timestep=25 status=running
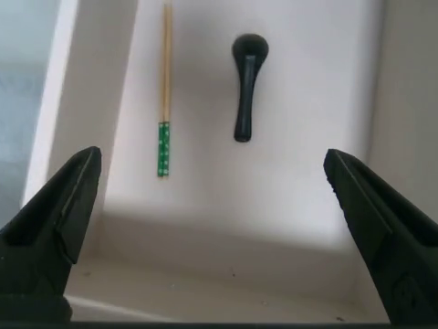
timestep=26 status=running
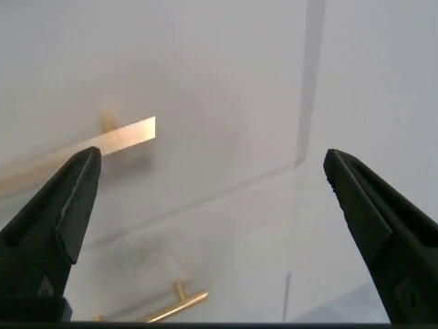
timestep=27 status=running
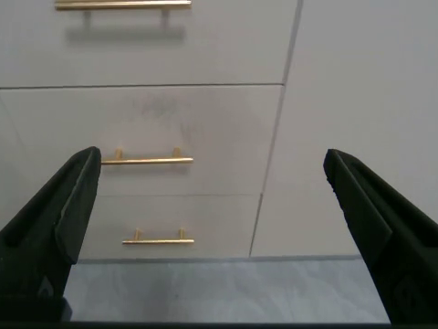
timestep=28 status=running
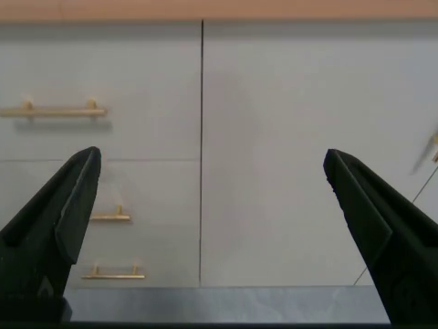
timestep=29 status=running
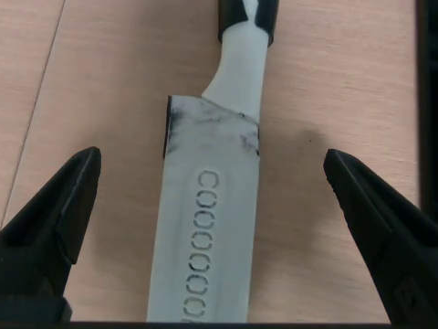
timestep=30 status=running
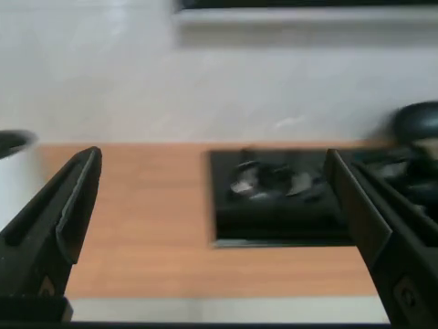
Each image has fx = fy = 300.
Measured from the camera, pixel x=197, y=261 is 498 millimeters away.
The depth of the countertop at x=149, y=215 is 603 millimeters.
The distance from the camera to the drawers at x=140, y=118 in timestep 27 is 417 millimeters.
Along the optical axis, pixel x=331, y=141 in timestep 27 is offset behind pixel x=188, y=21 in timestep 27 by 134 millimeters.
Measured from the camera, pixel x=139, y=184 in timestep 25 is 395 millimeters away.
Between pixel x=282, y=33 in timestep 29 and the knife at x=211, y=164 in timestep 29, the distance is 89 millimeters.
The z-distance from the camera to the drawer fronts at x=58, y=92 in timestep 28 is 365 millimeters.
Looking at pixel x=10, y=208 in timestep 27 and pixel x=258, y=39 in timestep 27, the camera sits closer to pixel x=258, y=39 in timestep 27.
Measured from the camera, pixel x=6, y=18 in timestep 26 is 113 millimeters away.
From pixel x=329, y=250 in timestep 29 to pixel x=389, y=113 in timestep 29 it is 75 millimeters.
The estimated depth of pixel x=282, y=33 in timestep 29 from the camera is 163 millimeters.
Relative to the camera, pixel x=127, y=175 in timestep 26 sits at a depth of 182 millimeters.
